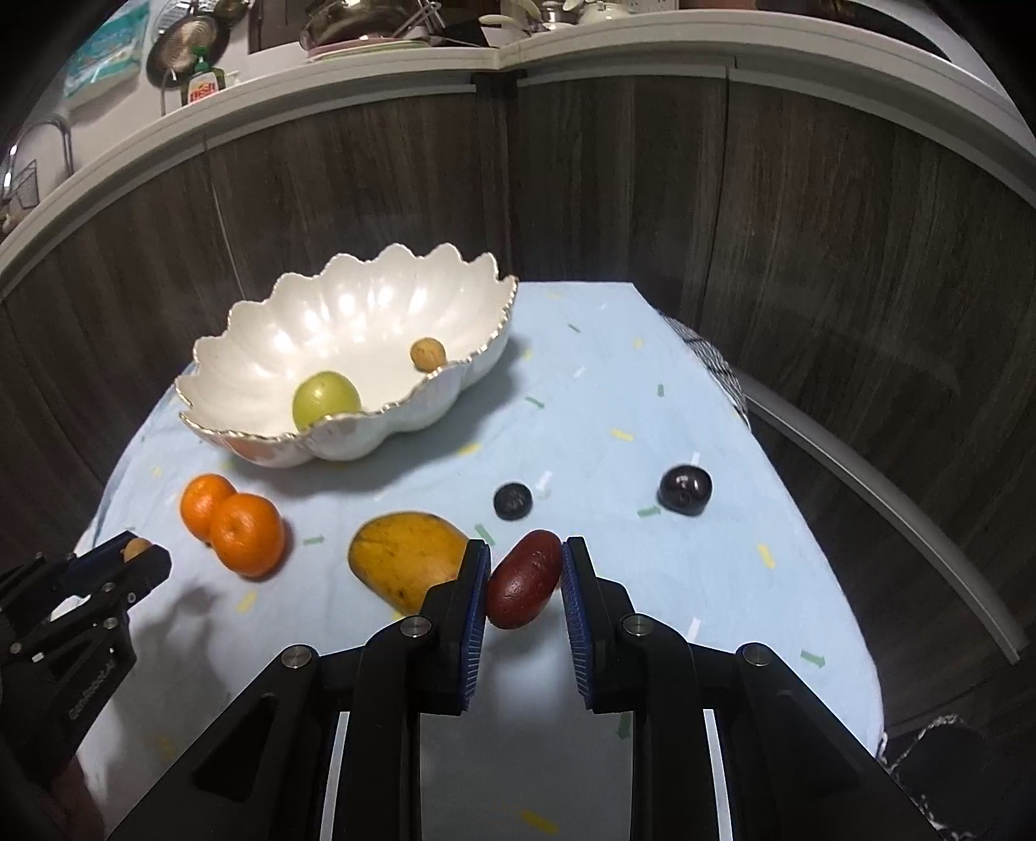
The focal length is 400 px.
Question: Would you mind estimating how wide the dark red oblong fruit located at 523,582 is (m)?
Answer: 0.017 m.

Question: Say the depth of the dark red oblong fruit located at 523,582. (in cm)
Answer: 10.9 cm.

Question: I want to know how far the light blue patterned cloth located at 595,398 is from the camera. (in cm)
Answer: 28.2 cm.

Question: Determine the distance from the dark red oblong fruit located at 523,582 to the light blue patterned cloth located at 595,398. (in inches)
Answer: 7.7 in.

